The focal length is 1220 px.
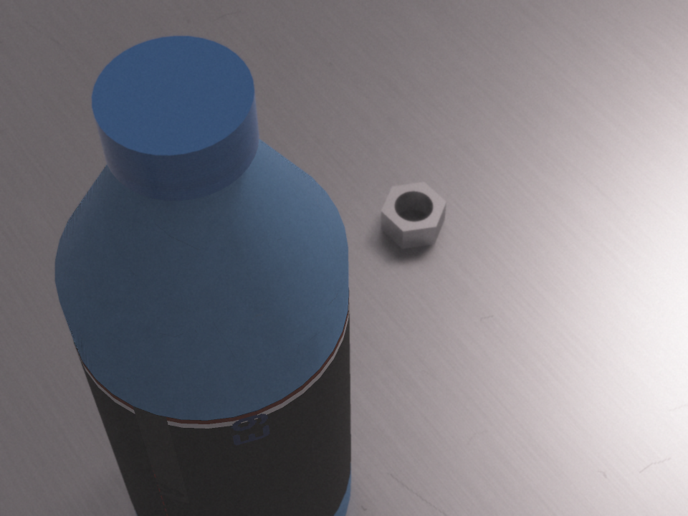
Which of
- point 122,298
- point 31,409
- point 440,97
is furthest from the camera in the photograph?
point 440,97

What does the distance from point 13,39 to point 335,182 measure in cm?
14.3

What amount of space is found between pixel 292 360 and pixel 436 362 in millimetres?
136

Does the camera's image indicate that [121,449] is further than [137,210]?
Yes

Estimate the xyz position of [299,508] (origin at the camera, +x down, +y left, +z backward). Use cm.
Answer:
(6.4, 1.1, -31.3)

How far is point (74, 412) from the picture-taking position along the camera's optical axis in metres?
0.375

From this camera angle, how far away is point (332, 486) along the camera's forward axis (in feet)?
1.059

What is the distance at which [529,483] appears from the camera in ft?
1.180

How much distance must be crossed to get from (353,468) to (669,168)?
0.160 meters

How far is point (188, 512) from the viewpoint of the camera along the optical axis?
0.993 ft

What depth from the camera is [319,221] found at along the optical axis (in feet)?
0.847

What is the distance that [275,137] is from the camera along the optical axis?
17.29 inches

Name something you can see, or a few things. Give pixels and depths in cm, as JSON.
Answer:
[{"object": "nut", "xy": [413, 201], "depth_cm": 41.5}]

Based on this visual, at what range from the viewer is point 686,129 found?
17.30 inches

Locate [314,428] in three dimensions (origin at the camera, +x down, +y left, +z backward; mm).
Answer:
(40, 7, -287)

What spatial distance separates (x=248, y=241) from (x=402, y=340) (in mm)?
157

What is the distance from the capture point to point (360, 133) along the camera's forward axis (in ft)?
1.443
